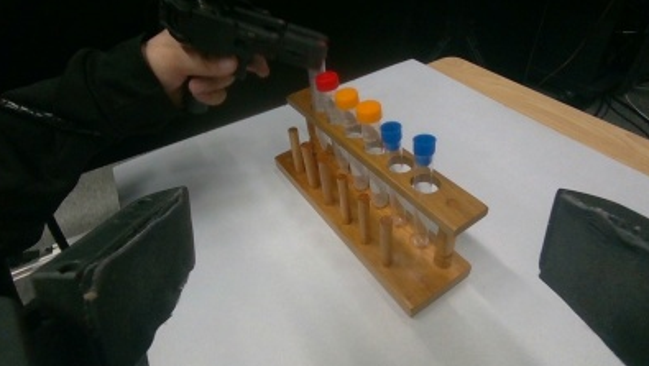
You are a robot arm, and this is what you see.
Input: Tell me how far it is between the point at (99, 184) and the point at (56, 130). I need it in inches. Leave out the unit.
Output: 53.5
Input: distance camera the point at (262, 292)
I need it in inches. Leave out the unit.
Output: 12.4
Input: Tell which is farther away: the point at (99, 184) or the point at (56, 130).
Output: point at (99, 184)
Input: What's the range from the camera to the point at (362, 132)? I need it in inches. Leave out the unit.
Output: 11.8
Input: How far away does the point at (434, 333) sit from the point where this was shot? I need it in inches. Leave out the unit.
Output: 10.7
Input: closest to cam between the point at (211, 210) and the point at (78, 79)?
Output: point at (78, 79)
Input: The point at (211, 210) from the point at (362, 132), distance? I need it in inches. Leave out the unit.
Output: 7.8
